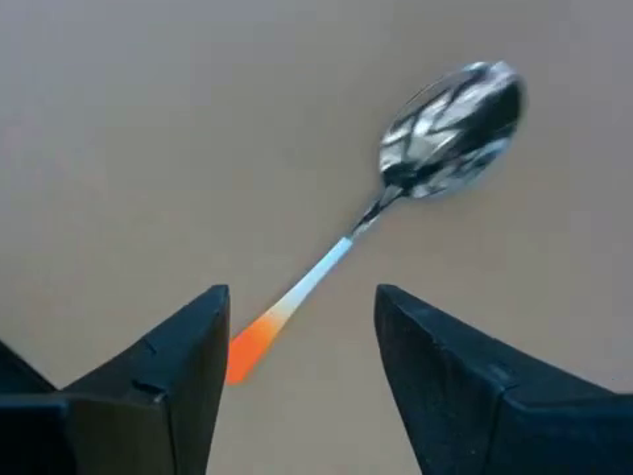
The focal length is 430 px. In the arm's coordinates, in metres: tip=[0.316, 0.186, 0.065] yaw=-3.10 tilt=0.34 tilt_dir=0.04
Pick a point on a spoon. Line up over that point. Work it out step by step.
Spoon: pixel (406, 172)
Spot straight below the gripper: (360, 218)
Gap right in the picture ≈ 0.017 m
Gap up in the picture ≈ 0.022 m
Picture right, in the arm's axes = (cos(yaw), sin(yaw)) = (cos(-3.10), sin(-3.10)) = (-0.999, -0.042)
Picture up, in the arm's axes = (-sin(yaw), cos(yaw)) = (0.042, -0.999)
Move = gap right × picture right + gap up × picture up = 0.017 × (-0.999, -0.042) + 0.022 × (0.042, -0.999) = (-0.016, -0.023) m
Goal = tip + move = (0.316, 0.186) + (-0.016, -0.023) = (0.300, 0.163) m
Distance to move = √((-0.016)² + (-0.023)²) = 0.028 m
Lined up to begin with (within 0.02 m)? 0.028 ≥ 0.02, so no
